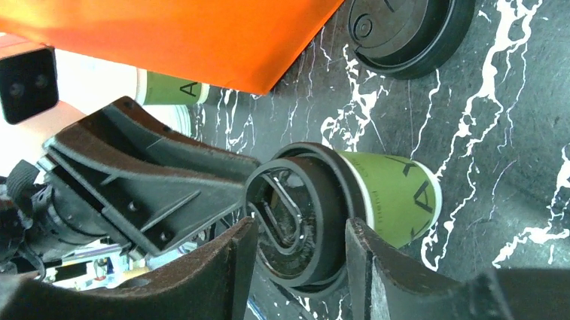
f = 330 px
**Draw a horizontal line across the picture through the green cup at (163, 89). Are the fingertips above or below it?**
In the picture, the fingertips are below the green cup at (163, 89).

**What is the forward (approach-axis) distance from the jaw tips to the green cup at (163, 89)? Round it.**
33 centimetres ahead.

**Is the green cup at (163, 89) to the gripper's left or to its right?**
Left, no doubt.

